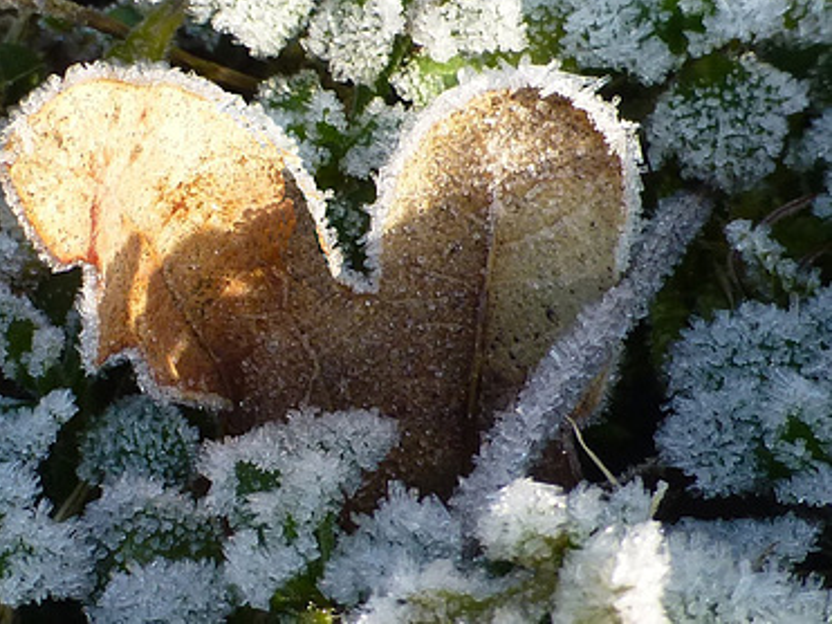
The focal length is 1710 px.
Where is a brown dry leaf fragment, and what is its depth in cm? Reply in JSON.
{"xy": [274, 268], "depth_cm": 13.8}
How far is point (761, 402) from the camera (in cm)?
13.2
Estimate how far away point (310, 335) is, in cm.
13.8
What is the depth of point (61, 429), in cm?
14.4
